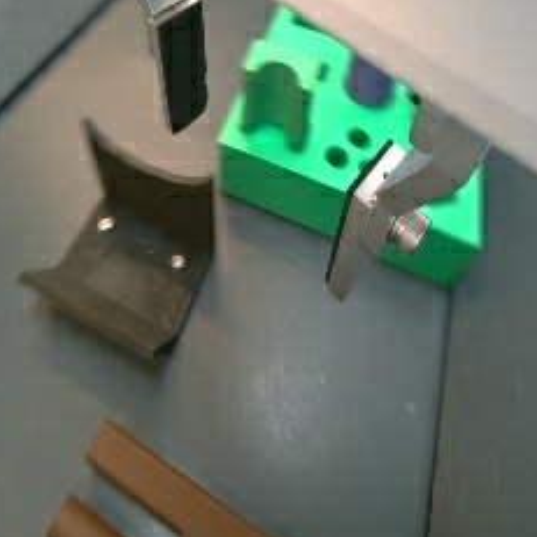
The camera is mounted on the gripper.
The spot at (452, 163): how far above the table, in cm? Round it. 22 cm
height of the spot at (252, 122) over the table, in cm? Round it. 6 cm
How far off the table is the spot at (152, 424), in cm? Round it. 0 cm
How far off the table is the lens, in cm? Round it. 28 cm
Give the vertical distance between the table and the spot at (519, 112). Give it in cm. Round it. 24 cm
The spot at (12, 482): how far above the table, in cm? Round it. 0 cm
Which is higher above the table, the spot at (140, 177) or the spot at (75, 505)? the spot at (140, 177)
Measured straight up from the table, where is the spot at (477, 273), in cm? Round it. 2 cm
